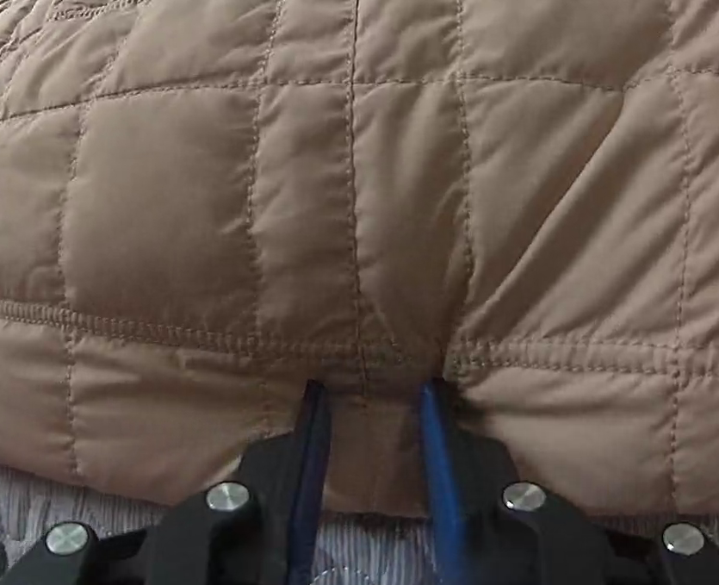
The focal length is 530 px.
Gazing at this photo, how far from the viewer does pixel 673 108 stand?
3.72 inches

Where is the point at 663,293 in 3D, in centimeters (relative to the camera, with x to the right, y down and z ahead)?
(6.0, 0.1, 9.2)

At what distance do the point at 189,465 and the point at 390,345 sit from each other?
0.06 metres

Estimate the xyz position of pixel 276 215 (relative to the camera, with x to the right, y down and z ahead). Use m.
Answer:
(-0.018, -0.017, 0.114)

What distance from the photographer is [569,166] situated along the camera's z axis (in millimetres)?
100

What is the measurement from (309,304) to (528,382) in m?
0.05

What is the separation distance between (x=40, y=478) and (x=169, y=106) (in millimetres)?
125

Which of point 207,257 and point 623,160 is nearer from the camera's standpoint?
point 623,160

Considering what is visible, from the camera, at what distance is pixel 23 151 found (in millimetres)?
139

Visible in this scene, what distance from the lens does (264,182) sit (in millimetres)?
115

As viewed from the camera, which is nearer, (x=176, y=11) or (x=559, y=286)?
(x=559, y=286)

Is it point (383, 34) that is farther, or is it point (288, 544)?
point (383, 34)

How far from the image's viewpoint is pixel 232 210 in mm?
117

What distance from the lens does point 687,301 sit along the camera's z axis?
0.295 ft

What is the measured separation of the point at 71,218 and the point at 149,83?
42 millimetres

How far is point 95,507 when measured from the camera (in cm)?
13.6

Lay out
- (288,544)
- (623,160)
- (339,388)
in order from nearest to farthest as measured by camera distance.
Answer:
(288,544)
(623,160)
(339,388)

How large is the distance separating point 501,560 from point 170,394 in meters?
0.09

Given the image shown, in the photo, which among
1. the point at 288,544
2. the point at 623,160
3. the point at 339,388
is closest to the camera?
the point at 288,544

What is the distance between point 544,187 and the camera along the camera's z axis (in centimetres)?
10.1

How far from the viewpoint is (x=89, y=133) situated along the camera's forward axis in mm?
131

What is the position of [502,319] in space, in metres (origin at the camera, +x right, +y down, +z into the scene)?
(0.029, 0.006, 0.105)

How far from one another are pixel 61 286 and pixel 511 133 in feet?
0.40
